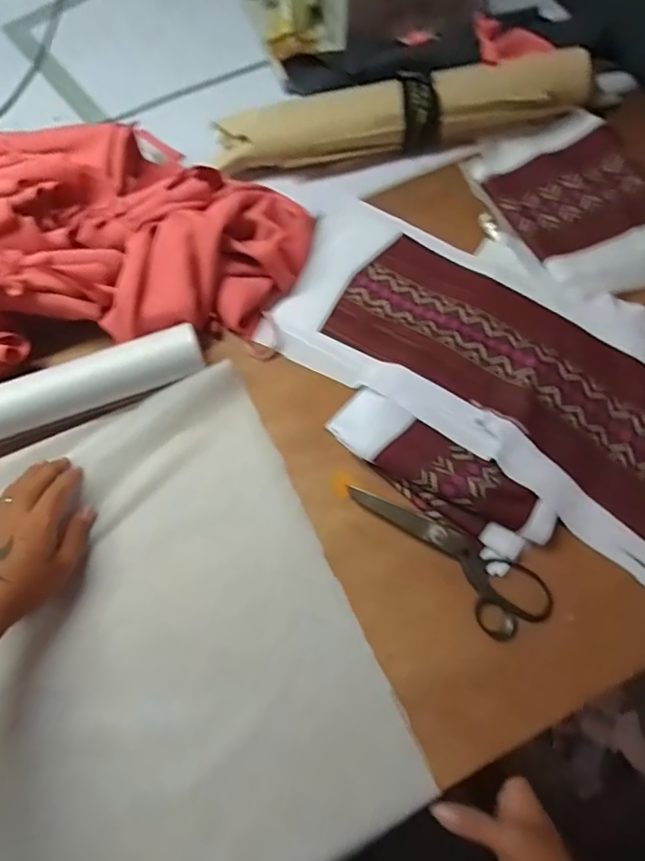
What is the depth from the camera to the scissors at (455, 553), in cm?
50.0
